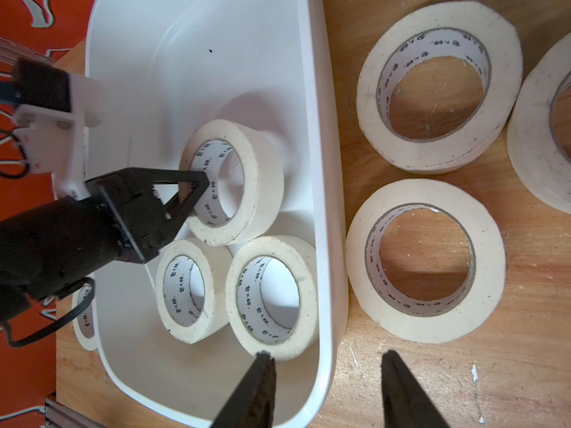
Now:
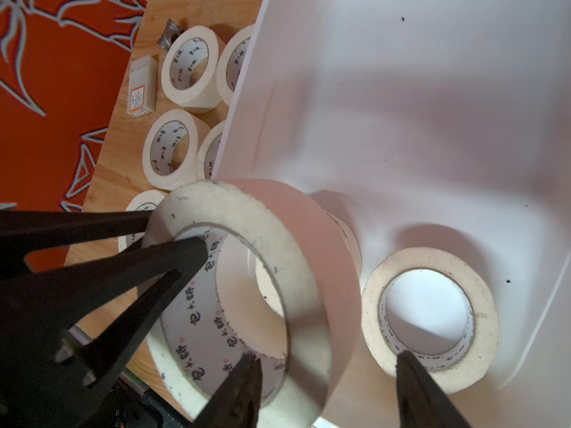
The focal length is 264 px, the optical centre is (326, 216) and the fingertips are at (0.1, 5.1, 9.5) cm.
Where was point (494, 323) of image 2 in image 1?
[310, 282]
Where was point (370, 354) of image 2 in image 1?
[242, 346]
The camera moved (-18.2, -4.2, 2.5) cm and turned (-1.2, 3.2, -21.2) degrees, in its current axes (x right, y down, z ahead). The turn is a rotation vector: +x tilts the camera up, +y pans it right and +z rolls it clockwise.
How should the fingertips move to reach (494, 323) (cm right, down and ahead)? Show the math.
In image 1: (310, 282)
Lens distortion: small
With the camera's turn undone = (310, 282) rotated by (1.2, -3.2, 21.2) degrees = (274, 264)
Parallax in x = 274 - 494 = -220 px
Pixels from centre = 274 - 326 = -52 px
Depth = (focal length * move right - pixels from centre * move ahead) / parallax = (264 * (-18.2) - (-52) * 2.5) / (-220) = (-4804.8 - (-130)) / (-220) = -4674.8 / (-220) = 21.2 cm
Right of the camera ≈ 13.5 cm
Down from the camera ≈ 8.0 cm
From the fingertips = (right, down, depth) - fingertips = (13.5, 8.0, 21.2) - (0.1, 5.1, 9.5) = (13.4, 2.9, 11.7) cm
Between the fingers? no
